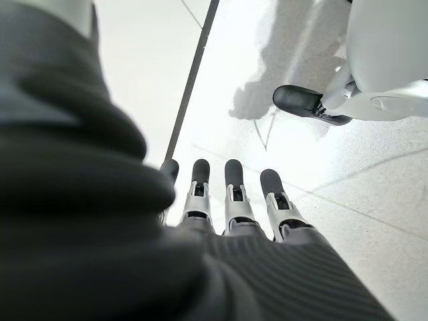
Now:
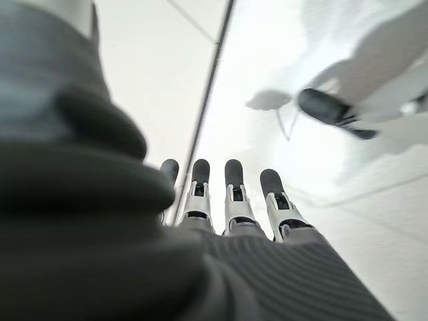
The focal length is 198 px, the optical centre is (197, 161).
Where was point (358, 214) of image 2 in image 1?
[332, 201]
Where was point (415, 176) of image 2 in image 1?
[384, 164]
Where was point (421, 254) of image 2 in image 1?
[392, 239]
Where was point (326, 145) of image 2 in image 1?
[303, 135]
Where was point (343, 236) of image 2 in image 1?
[318, 223]
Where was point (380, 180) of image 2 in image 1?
[352, 168]
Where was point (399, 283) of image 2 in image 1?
[372, 268]
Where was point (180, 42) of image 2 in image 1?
[163, 17]
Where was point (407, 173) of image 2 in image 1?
[377, 161]
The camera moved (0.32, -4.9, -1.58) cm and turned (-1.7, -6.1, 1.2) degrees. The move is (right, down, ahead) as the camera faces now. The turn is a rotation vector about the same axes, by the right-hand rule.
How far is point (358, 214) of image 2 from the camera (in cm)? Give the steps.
In image 1: (332, 201)
Lens distortion: small
With the camera's turn undone = (332, 201) rotated by (1.7, 6.1, -1.2) degrees = (365, 195)
Disparity in y = 195 - 214 = -19 px
Pixels from centre = 195 - 161 = 34 px
Depth = (focal length · move down - pixels from centre · move ahead) / disparity = (198 · (-4.9) - 34 · (-1.58)) / (-19) = (-970.2 - (-53.72)) / (-19) = -916.48 / (-19) = 48.2 cm
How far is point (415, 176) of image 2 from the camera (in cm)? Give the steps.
In image 1: (384, 164)
Lens distortion: too large to triangulate
Depth by eye ≈ 42.4 cm
